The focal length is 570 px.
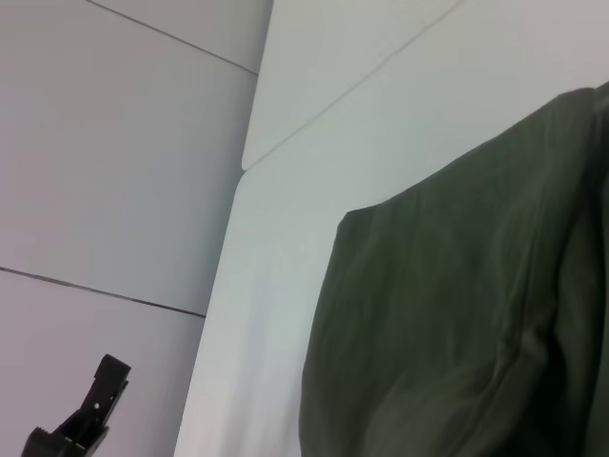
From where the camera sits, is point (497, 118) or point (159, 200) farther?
point (159, 200)

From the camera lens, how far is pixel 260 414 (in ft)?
1.80

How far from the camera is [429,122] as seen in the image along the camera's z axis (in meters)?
0.42

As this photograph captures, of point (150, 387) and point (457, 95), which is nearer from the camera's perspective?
point (457, 95)

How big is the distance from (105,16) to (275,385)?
596 mm

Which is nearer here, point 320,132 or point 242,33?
point 320,132

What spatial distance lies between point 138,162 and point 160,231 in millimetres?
104

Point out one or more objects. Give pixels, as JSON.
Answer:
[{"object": "navy green shirt", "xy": [447, 315]}]

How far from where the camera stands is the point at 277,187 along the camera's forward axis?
68.4cm

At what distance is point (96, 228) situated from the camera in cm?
79.9

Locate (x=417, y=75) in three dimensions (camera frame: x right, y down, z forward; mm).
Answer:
(84, -122, 456)

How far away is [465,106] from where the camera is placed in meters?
0.39

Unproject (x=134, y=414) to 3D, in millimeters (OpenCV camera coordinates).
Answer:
(-241, 254, 798)

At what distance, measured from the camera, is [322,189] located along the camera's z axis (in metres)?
0.56

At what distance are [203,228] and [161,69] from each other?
0.24 meters

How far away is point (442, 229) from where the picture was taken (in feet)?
1.15

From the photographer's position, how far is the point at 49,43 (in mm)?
793
